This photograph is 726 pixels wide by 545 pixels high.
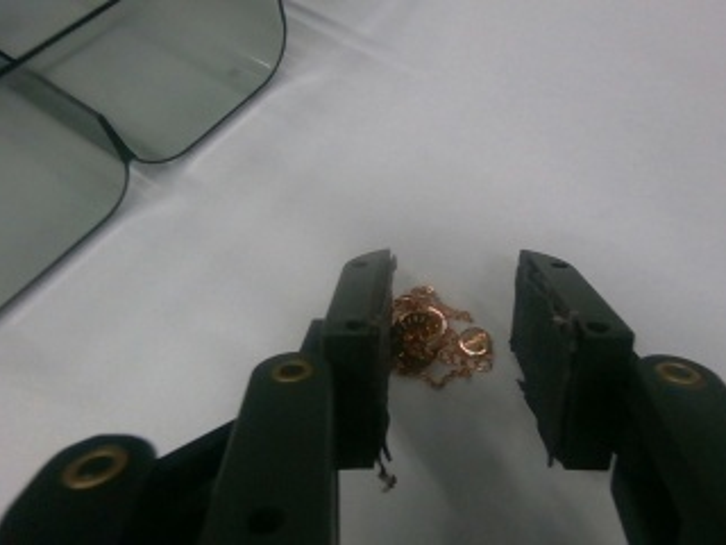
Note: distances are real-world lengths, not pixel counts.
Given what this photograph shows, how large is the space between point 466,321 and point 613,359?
0.152ft

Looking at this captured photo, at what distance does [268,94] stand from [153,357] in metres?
0.09

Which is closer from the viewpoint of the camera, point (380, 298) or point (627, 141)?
point (380, 298)

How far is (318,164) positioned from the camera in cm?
13.9

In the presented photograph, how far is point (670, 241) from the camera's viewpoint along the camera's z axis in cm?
12.0

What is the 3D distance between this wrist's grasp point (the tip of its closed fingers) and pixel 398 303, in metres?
0.01

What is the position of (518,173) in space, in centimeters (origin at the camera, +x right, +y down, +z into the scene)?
(4.3, -2.7, 13.3)

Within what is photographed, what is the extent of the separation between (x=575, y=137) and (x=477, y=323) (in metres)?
0.07

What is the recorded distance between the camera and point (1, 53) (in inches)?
6.52

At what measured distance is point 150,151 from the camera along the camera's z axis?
143mm

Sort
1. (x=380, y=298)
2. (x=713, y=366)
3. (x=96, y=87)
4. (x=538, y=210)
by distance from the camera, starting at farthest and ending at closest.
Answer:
(x=96, y=87)
(x=538, y=210)
(x=713, y=366)
(x=380, y=298)

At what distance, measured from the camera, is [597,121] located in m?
0.14

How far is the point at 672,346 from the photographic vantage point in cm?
10.7

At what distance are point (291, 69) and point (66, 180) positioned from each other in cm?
7.2

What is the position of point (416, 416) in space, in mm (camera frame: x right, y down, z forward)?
(12, 31, 105)

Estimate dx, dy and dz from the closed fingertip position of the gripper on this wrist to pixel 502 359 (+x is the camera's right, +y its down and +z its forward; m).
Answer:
(0.013, 0.013, -0.002)

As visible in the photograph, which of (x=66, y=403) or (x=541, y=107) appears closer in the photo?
(x=66, y=403)

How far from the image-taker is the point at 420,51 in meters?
0.16

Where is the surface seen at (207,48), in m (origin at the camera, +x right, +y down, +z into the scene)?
(-0.050, -0.072, 0.163)

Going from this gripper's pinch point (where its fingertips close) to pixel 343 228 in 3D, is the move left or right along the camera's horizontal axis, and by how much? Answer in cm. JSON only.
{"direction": "left", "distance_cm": 2.3}

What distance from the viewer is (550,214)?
0.415 ft

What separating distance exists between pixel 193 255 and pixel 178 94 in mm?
58

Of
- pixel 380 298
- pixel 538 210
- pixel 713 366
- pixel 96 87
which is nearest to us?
pixel 380 298

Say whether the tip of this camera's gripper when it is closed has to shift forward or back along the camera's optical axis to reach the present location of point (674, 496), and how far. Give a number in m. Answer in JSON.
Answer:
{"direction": "back", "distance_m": 0.058}

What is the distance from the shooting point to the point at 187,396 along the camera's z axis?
0.11 meters

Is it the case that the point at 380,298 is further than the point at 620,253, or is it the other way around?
the point at 620,253

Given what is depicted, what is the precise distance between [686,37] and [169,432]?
0.19 m
